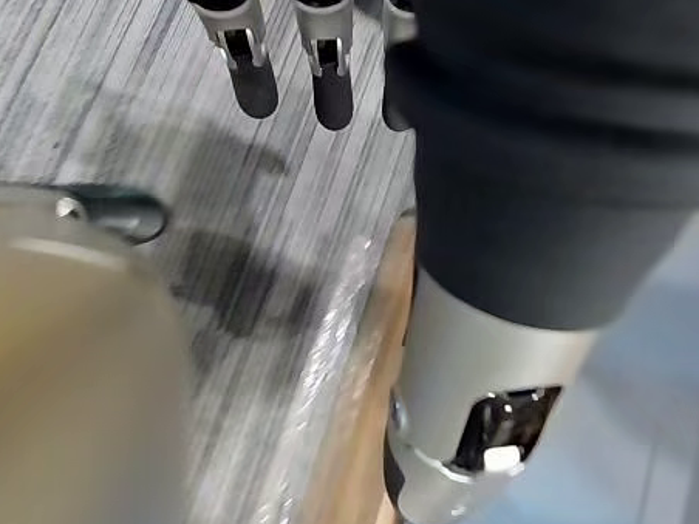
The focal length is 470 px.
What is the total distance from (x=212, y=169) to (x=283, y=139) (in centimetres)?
9.2

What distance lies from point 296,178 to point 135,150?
17.8 centimetres

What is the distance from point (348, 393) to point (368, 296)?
0.406 feet

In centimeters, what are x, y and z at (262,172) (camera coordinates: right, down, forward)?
(-10.5, -11.0, 57.1)

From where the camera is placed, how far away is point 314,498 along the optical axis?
22.92 inches

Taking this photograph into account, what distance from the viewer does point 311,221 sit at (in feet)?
1.934

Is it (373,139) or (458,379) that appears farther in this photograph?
(373,139)

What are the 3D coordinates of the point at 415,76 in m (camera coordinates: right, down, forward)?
(0.009, -0.026, 0.064)

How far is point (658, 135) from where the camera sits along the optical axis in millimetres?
54

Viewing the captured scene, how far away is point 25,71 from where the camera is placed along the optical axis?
0.503 meters

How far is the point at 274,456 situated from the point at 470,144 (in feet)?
1.886

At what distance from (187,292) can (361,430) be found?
0.269 metres

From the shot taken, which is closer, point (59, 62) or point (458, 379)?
point (458, 379)

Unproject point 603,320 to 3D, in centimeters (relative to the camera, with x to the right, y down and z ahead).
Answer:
(4.3, 1.0, 7.7)

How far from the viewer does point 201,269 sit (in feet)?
1.801

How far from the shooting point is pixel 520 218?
0.215 ft

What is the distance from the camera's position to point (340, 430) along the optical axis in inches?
23.35

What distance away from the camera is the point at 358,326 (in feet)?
1.979

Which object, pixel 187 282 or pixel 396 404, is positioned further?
pixel 187 282

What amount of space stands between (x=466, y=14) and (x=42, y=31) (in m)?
0.602

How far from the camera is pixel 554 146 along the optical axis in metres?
0.057
